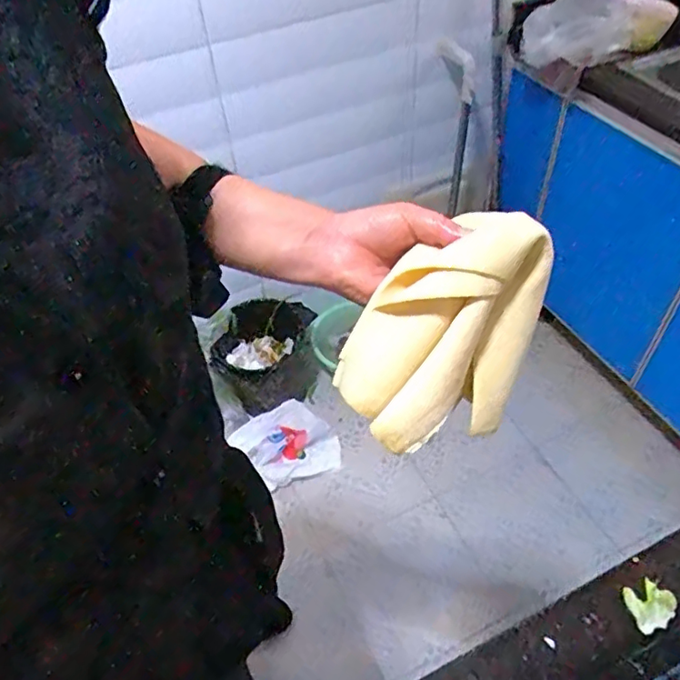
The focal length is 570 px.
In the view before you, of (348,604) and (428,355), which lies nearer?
(428,355)

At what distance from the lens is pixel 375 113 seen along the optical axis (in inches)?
54.36

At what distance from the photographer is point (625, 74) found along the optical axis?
39.09 inches

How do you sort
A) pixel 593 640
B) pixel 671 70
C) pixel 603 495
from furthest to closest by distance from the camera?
pixel 603 495, pixel 671 70, pixel 593 640

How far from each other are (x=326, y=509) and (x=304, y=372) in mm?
358

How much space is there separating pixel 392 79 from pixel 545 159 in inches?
16.53

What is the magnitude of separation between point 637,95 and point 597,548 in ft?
3.016

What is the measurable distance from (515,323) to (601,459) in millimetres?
1202

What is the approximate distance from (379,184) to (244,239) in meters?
1.155

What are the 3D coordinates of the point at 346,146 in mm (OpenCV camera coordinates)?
(18, -497, 1476)

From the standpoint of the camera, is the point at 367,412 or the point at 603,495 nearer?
the point at 367,412

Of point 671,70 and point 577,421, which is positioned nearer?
point 671,70

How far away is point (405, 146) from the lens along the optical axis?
4.574ft

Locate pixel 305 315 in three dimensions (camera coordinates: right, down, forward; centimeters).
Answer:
(-8.6, -5.9, 141.6)

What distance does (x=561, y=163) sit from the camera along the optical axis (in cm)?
139.4

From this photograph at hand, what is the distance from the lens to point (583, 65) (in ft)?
3.582

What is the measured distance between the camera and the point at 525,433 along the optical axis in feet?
4.889

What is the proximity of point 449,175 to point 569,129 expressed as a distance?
283 mm

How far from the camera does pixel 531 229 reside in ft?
1.167

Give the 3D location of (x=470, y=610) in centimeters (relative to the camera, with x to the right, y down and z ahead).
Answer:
(27.5, 57.1, 121.2)

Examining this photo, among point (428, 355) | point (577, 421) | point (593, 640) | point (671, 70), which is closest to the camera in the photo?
point (428, 355)

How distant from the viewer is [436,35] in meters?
1.152

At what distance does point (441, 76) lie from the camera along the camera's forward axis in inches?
47.76
